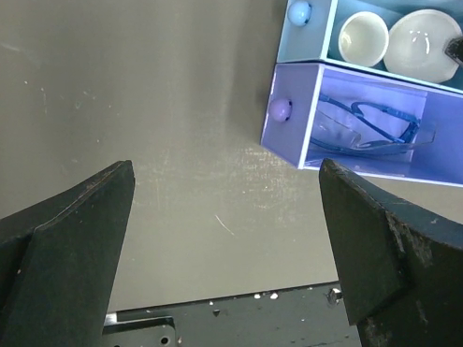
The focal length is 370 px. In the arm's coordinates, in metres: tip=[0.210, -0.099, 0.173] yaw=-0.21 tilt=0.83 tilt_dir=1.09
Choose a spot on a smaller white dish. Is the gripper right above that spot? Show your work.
Smaller white dish: pixel (364, 31)
Where the gripper would land: (172, 131)
Gap right in the picture ≈ 0.157 m
Gap up in the picture ≈ 0.083 m
Picture right, in the arm's axes = (cos(yaw), sin(yaw)) = (cos(-0.21), sin(-0.21)) = (0.978, -0.208)
Picture up, in the arm's axes = (-sin(yaw), cos(yaw)) = (0.208, 0.978)
Move = gap right × picture right + gap up × picture up = 0.157 × (0.978, -0.208) + 0.083 × (0.208, 0.978) = (0.171, 0.049) m
Target = tip + move = (0.210, -0.099) + (0.171, 0.049) = (0.381, -0.050) m
Length of the move = √(0.171² + 0.049²) = 0.178 m
Lined up (within 0.02 m)? 0.178 ≥ 0.02, so no
